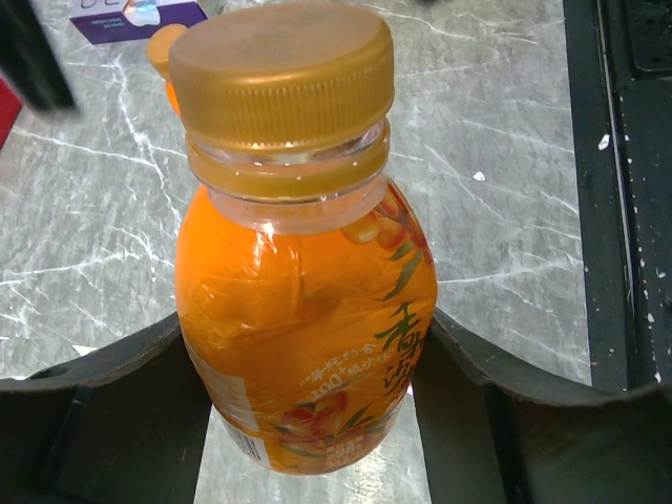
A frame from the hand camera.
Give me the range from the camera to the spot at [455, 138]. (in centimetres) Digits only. 35.6
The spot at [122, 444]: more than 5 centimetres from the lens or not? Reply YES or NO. YES
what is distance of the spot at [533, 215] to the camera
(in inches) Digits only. 12.5
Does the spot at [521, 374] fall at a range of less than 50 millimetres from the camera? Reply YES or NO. NO
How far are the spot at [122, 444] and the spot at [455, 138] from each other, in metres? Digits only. 0.344
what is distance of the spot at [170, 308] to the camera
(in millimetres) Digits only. 369
